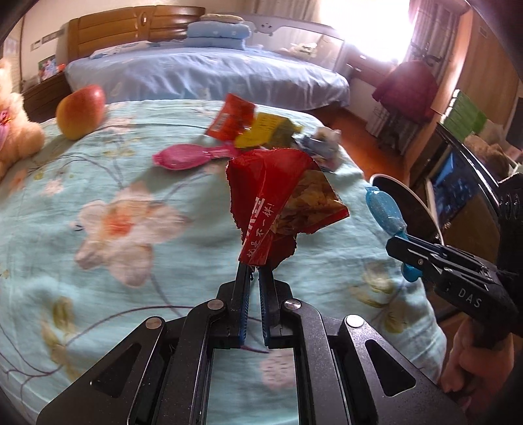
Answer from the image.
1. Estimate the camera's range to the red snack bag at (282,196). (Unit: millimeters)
86 millimeters
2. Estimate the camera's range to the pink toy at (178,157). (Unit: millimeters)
190 millimeters
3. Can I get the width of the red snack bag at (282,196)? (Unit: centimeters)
4.8 centimeters
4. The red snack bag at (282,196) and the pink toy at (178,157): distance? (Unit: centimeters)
14.4 centimeters
